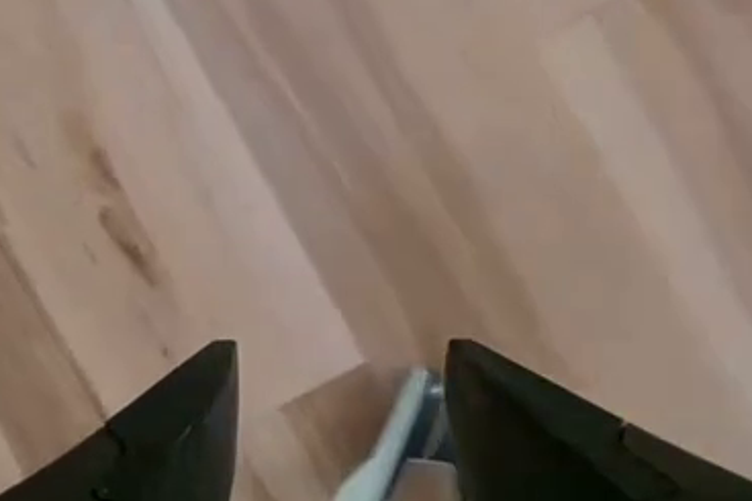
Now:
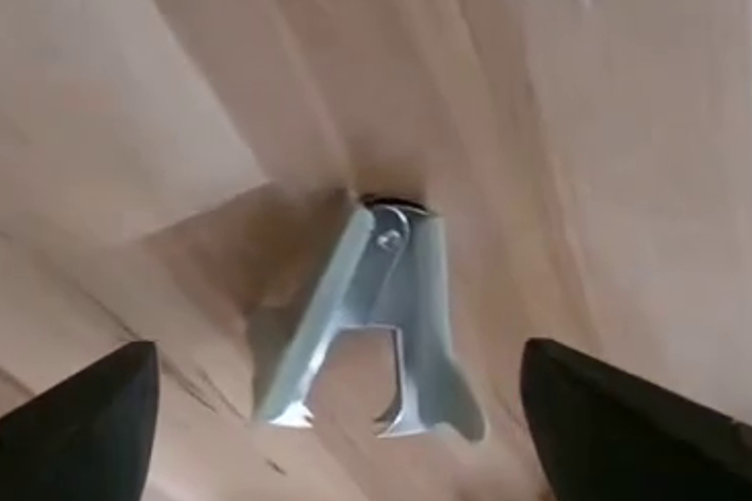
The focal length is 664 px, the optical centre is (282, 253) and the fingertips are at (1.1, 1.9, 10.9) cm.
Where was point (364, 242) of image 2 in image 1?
[421, 389]
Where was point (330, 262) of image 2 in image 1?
[396, 404]
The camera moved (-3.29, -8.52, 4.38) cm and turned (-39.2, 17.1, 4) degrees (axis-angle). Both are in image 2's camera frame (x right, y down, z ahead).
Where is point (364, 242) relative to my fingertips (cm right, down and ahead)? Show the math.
Same point in image 1: (421, 389)
Lens distortion: small
Without the rotation = (421, 389) rotated by (39.2, -17.1, -4) degrees = (209, -100)
Parallax in y = -100 − 242 = -342 px
Pixels from centre = -100 − 253 = -353 px
Depth = (focal length × move down − pixels from centre × move ahead) / parallax = (664 × (-8.52) − (-353) × 4.38) / (-342) = (-5657.28 − (-1546.14)) / (-342) = -4111.14 / (-342) = 12.0 cm
Right of the camera = (x − centre x) × depth / focal length = (364 − 282) × 12.0 / 664 = 1.5 cm
Down from the camera = (y − centre y) × depth / focal length = (242 − 253) × 12.0 / 664 = -0.2 cm
Offset = (right, down, depth) − fingertips = (1.5, -0.2, 12.0) − (1.1, 1.9, 10.9) = (0.4, -2.1, 1.1) cm
Between the fingers? no
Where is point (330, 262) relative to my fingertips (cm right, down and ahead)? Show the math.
Same point in image 1: (396, 404)
Lens distortion: small
Without the rotation = (396, 404) rotated by (39.2, -17.1, -4) degrees = (183, -81)
Parallax in y = -81 − 262 = -343 px
Pixels from centre = -81 − 253 = -334 px
Depth = (focal length × move down − pixels from centre × move ahead) / parallax = (664 × (-8.52) − (-334) × 4.38) / (-343) = (-5657.28 − (-1462.92)) / (-343) = -4194.36 / (-343) = 12.2 cm
Right of the camera = (x − centre x) × depth / focal length = (330 − 282) × 12.2 / 664 = 0.9 cm
Down from the camera = (y − centre y) × depth / focal length = (262 − 253) × 12.2 / 664 = 0.2 cm
Offset = (right, down, depth) − fingertips = (0.9, 0.2, 12.2) − (1.1, 1.9, 10.9) = (-0.2, -1.7, 1.3) cm
Between the fingers? no
